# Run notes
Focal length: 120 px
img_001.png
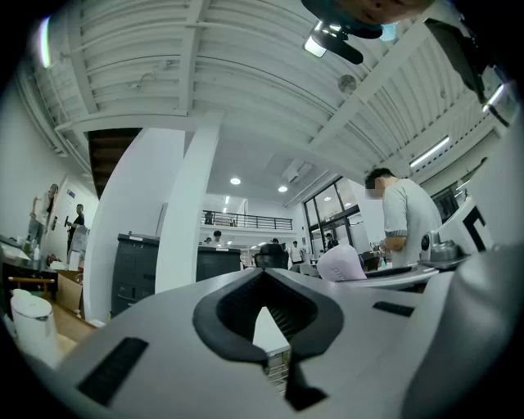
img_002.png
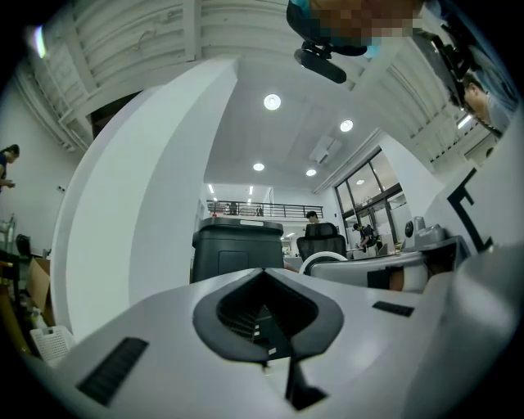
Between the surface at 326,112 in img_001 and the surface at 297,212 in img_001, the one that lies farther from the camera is the surface at 297,212 in img_001.
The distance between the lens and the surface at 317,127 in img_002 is 3.68m.
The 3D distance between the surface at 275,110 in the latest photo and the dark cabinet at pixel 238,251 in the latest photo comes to 4.31m.
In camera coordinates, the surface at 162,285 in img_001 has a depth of 0.51m.
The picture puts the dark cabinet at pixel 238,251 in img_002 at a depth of 0.60m.
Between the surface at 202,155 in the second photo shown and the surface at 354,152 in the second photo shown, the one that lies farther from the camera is the surface at 354,152 in the second photo shown.
